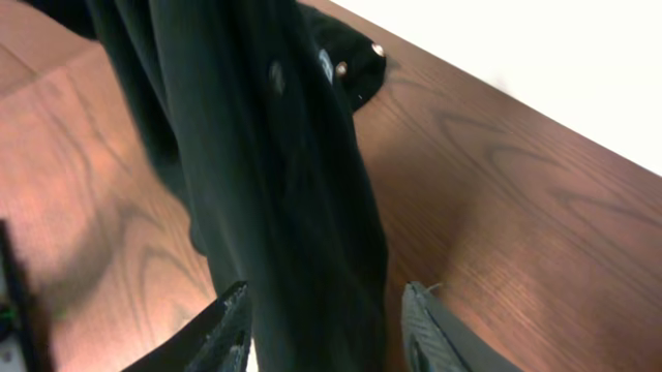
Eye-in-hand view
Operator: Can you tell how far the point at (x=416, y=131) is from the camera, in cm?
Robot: Roughly 51.7 centimeters.
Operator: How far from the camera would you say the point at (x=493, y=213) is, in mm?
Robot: Roughly 433 millimeters.
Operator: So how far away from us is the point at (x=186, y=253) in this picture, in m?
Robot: Roughly 0.468 meters.
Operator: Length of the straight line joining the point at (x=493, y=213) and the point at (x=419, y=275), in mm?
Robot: Roughly 130 millimeters.
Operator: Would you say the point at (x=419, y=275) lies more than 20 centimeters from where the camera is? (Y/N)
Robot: Y.
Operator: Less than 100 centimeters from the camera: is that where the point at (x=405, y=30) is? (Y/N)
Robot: Y.
